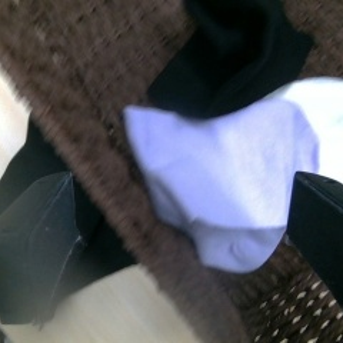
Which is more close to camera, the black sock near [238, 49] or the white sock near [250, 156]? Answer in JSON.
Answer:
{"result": "black sock"}
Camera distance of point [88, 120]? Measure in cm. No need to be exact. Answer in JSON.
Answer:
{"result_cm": 20}
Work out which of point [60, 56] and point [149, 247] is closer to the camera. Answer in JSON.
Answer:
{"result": "point [149, 247]"}
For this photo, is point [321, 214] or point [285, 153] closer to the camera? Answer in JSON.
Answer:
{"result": "point [321, 214]"}
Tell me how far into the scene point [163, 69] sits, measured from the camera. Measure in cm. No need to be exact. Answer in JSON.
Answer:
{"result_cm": 22}
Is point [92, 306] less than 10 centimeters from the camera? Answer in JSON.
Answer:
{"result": false}
